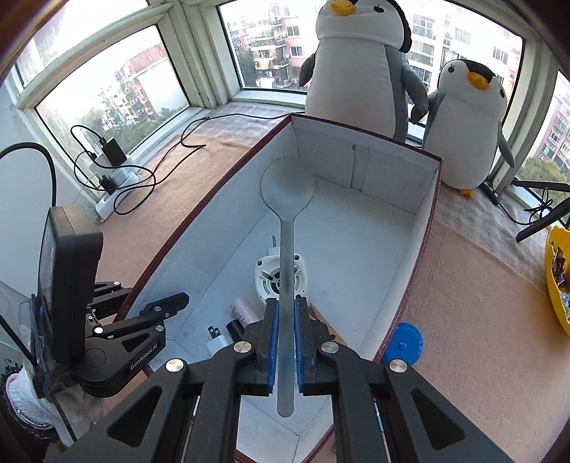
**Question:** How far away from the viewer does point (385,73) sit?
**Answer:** Approximately 0.203 m

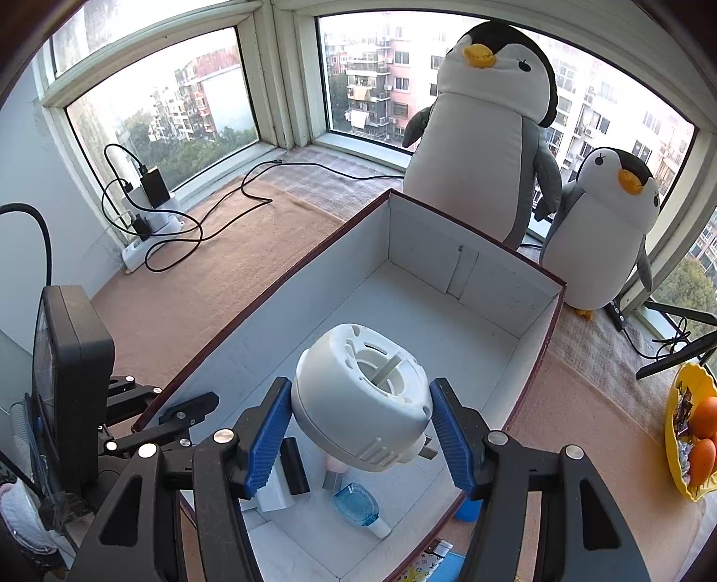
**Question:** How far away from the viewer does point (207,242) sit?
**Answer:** Approximately 0.381 m

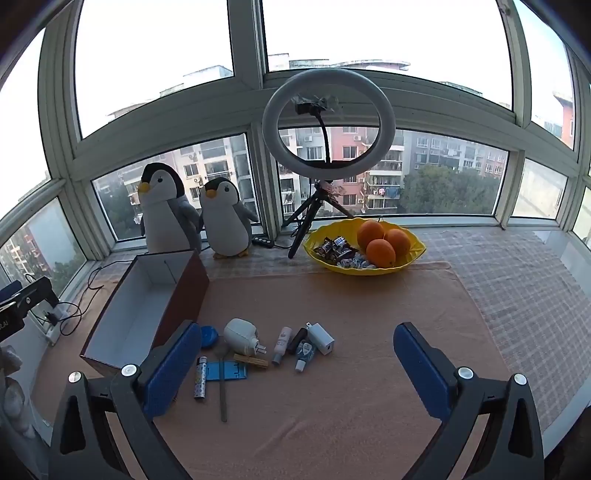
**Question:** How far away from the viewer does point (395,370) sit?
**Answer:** Approximately 0.328 m

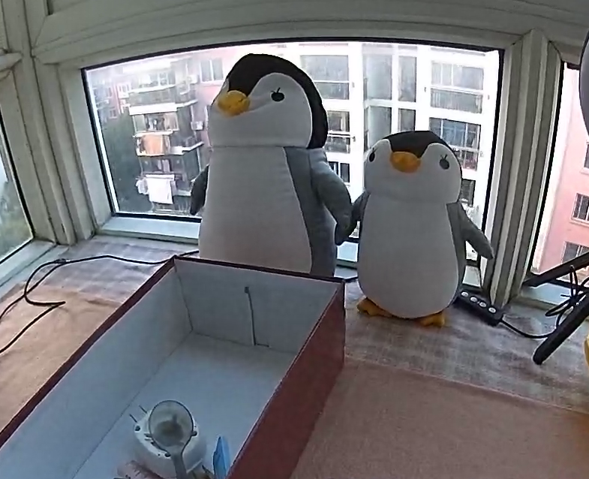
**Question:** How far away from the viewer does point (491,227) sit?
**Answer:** Approximately 0.534 m

